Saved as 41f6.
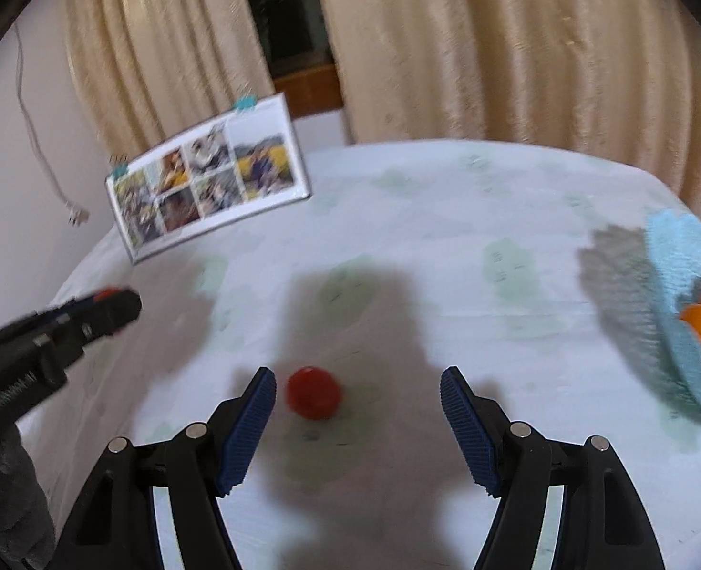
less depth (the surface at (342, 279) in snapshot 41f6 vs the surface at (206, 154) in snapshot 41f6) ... The surface at (342, 279) in snapshot 41f6
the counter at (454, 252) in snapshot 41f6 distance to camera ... 22.3 centimetres
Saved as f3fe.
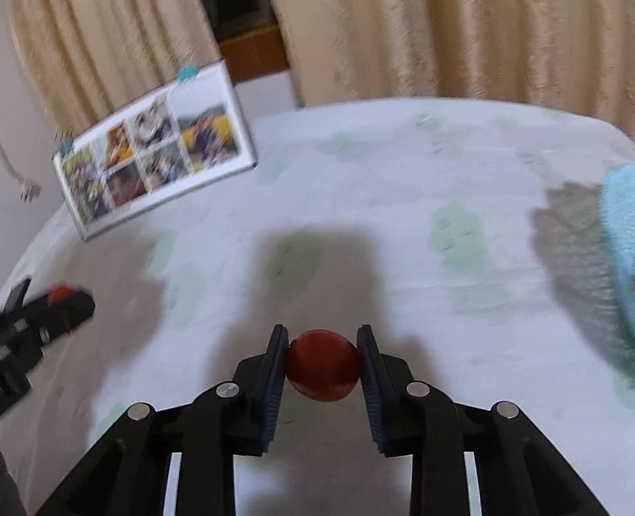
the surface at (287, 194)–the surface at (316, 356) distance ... 20.6 centimetres
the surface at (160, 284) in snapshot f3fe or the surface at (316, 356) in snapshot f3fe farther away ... The surface at (160, 284) in snapshot f3fe
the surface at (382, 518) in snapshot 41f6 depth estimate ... 10.1 centimetres
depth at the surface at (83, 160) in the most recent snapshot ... 30.3 centimetres
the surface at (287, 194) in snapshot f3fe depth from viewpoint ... 28.5 centimetres
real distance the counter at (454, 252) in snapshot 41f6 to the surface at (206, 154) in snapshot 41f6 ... 31.6 centimetres
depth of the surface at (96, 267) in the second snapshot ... 29.0 centimetres
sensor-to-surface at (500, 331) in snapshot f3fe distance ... 14.3 centimetres
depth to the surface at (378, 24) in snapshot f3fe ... 40.9 centimetres
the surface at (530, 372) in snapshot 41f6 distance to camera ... 13.7 centimetres
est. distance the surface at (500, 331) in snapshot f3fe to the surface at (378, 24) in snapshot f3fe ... 53.4 centimetres
